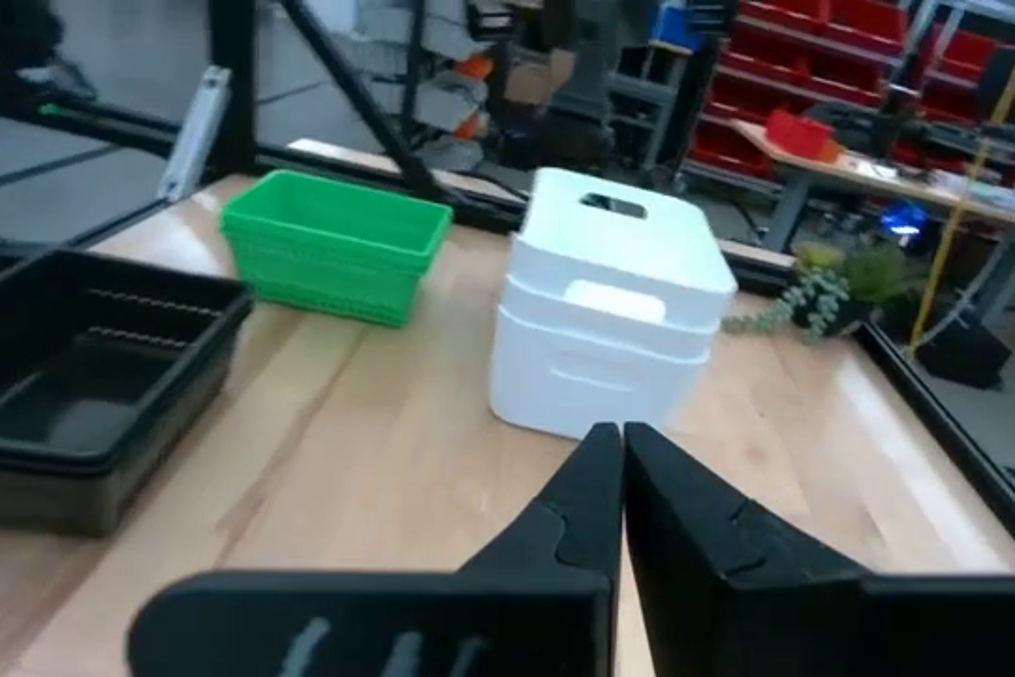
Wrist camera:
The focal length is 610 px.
Does the green basket at x=335, y=243 fit in 26cm of space side to side? True or false?

true

If you measured straight from the black slotted plastic basket at x=96, y=335 to the green basket at x=335, y=243 with a ruler, what would you get (cm)? Reply in plain English.

It comes to 14.8cm.

